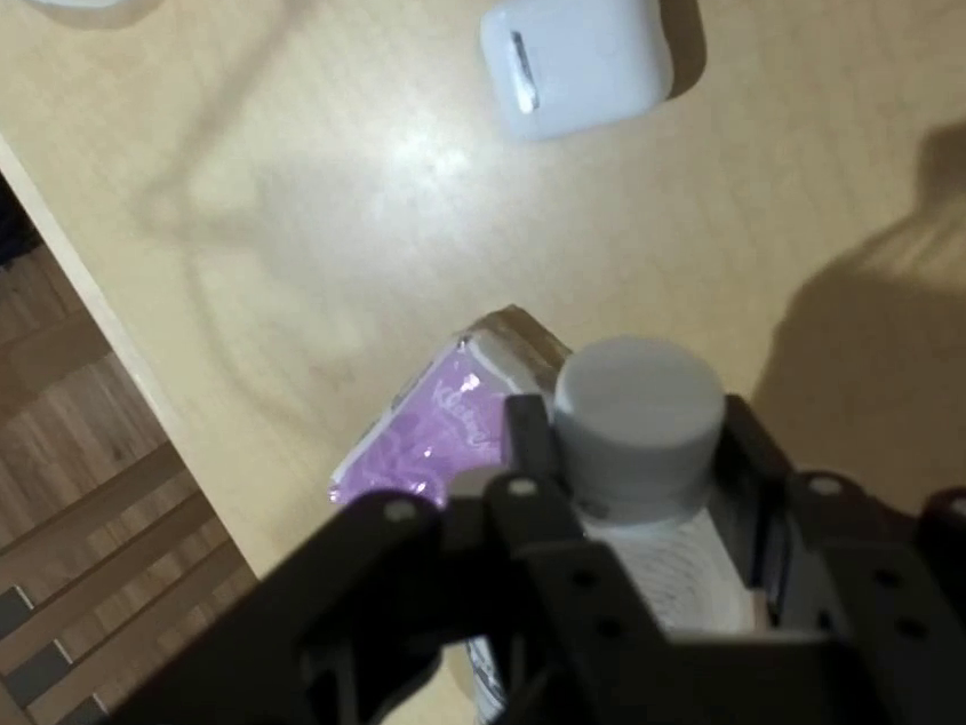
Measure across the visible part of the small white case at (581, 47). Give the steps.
Real span: about 5.1 cm
Opposite edges: (490, 75), (660, 24)
Apparent span = sqrt((660 - 490)^2 + (75 - 24)^2) = 177 px
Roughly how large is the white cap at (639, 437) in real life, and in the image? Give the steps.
Real span: about 3.7 cm
Opposite edges: (639, 337), (639, 523)
Apparent span = 523 - 337 = 186 px
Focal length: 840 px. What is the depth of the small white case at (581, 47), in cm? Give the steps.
Distance = focal length * real span / apparent span = 840 * 5.1 / 177 = 24.2 cm
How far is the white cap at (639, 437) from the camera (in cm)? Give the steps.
Distance = focal length * real span / apparent span = 840 * 3.7 / 186 = 16.7 cm
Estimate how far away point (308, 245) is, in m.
0.328
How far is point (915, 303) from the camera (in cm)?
24.5
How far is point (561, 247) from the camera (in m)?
0.284
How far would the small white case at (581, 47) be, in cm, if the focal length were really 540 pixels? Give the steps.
Distance = focal length * real span / apparent span = 540 * 5.1 / 177 = 15.6 cm
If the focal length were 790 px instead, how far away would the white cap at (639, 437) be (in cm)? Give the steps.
Distance = focal length * real span / apparent span = 790 * 3.7 / 186 = 15.7 cm
